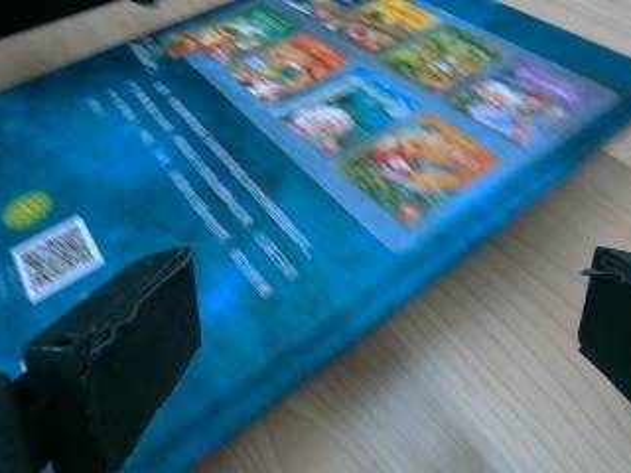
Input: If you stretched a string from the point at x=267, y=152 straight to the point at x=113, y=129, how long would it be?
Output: Approximately 7.5 cm.
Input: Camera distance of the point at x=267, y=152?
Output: Approximately 17.7 cm.
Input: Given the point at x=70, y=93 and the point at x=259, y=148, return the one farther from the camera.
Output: The point at x=70, y=93.
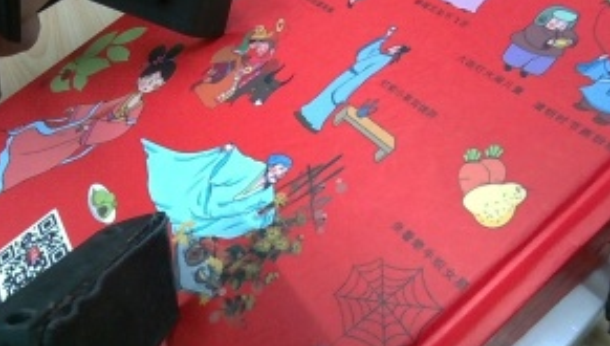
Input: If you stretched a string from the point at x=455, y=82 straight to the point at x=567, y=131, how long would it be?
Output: Approximately 2.8 cm.
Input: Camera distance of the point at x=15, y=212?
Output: Approximately 13.7 cm.
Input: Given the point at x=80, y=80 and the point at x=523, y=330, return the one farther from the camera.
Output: The point at x=80, y=80.
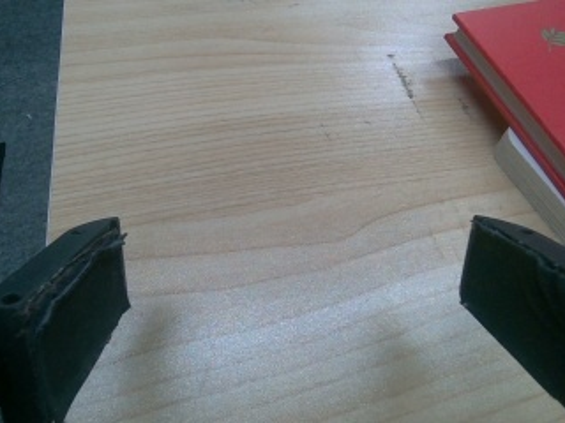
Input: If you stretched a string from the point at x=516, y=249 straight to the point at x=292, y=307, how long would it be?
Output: Approximately 6.3 cm.
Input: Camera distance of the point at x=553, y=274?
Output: Approximately 7.3 cm.
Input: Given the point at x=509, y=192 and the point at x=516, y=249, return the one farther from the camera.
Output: The point at x=509, y=192.
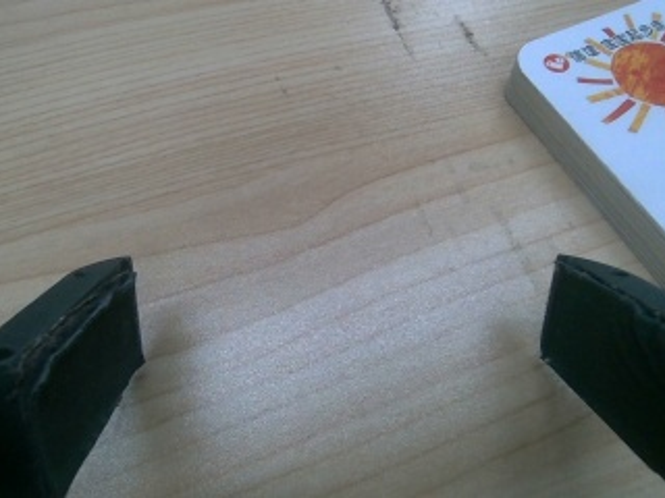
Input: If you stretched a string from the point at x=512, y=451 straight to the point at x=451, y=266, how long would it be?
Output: Approximately 4.3 cm.
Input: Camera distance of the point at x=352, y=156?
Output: Approximately 12.8 cm.
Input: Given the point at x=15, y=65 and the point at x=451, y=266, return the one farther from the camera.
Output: The point at x=15, y=65.
